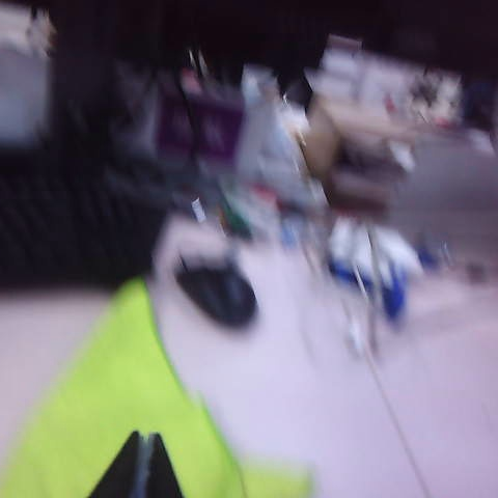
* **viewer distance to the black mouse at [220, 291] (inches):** 18.1
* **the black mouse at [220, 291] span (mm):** 81
